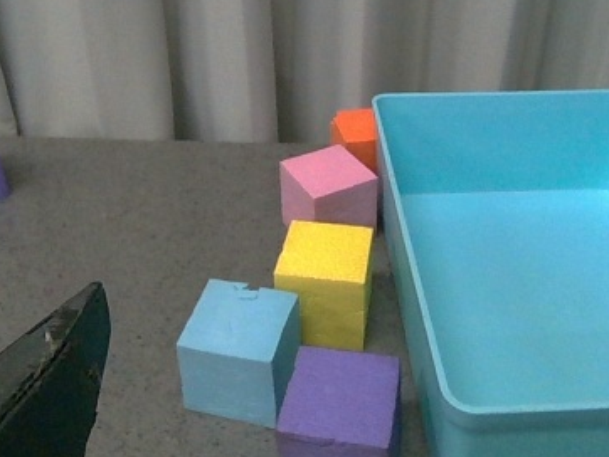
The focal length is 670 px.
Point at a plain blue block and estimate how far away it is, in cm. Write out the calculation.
Position in the image: (239, 350)
Edges: (222, 417), (251, 288)
Span in the image = sqrt((251 - 222)**2 + (417 - 288)**2) = 132 px
Physical span ~ 8.0 cm
Depth = focal length * physical span / span in the image = 670 * 8.0 / 132 = 40.6 cm
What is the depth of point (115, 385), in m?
0.436
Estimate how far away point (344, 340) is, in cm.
45.5
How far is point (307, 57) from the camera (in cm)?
71.7
